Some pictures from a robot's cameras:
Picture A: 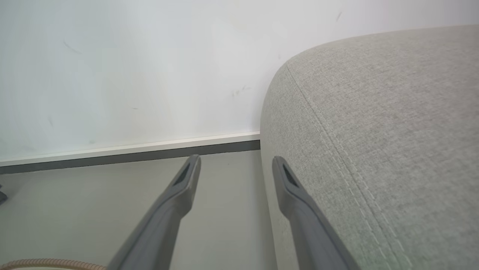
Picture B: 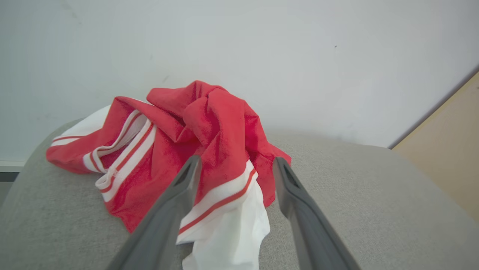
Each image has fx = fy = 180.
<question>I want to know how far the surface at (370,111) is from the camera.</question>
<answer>69.8 centimetres.</answer>
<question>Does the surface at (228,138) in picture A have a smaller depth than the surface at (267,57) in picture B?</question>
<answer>Nope.</answer>
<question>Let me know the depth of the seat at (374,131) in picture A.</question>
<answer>12.0 centimetres.</answer>
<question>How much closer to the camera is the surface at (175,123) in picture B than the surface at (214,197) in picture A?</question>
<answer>32.6 centimetres.</answer>
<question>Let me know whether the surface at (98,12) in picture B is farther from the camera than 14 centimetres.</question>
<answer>Yep.</answer>
